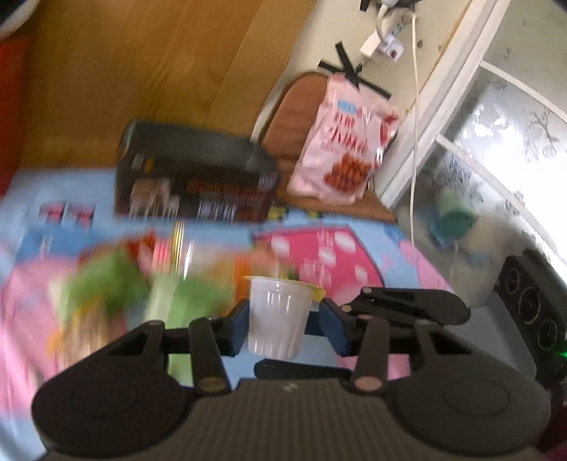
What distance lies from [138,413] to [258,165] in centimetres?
29.9

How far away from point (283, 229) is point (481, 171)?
0.530 meters

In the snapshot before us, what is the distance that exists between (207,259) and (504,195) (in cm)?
65.0

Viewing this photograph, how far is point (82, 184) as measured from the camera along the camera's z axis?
0.266 m

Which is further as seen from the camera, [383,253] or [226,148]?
[383,253]

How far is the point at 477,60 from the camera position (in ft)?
1.435

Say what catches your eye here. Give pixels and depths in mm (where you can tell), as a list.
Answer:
- pink snack bag [340, 149]: 443 mm
- black carton [195, 184]: 279 mm
- small white ribbed cup [278, 319]

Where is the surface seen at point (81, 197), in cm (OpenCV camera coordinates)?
(-26.3, -5.7, 25.1)

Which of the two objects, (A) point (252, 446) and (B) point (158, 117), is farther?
(B) point (158, 117)

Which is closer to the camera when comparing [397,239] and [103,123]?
[103,123]

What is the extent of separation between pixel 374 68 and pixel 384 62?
31mm

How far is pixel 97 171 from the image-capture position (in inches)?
11.91

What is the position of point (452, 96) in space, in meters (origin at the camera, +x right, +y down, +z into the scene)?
(0.435, -0.391, 0.526)

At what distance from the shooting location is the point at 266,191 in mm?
339

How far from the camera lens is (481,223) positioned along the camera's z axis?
540 mm

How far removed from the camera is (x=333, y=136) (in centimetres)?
42.7

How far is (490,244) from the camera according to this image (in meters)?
0.525

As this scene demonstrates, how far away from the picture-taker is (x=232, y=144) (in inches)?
13.89
